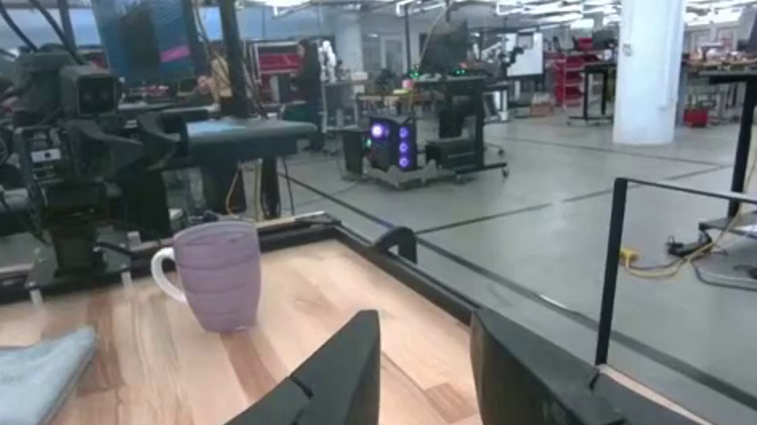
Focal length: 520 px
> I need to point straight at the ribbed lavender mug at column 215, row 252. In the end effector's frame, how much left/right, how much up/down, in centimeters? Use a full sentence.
To line the gripper up with the ribbed lavender mug at column 215, row 252 in its own frame, it should move 16.8 cm left and 13.6 cm down.
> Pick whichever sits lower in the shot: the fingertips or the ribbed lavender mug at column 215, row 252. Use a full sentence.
In the shot, the fingertips appear lower than the ribbed lavender mug at column 215, row 252.
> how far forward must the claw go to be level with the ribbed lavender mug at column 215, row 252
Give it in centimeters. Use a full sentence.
The along-axis distance from the fingertips to the ribbed lavender mug at column 215, row 252 works out to 37.8 cm.
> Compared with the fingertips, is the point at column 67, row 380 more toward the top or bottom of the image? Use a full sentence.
The point at column 67, row 380 is closer to the bottom edge than the fingertips.
